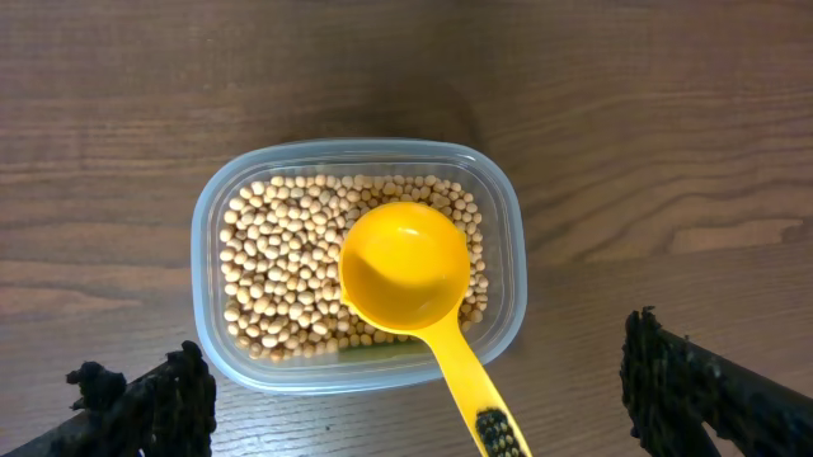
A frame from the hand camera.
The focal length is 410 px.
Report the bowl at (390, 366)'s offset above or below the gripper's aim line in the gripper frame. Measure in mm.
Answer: down 77 millimeters
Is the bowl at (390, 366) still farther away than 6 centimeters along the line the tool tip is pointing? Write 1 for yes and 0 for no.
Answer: 1
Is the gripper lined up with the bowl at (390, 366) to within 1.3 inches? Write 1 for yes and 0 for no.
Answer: 0
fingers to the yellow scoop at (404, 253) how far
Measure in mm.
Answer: 119 millimeters
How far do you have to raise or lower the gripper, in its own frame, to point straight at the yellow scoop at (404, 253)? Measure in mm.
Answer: down 29 millimeters
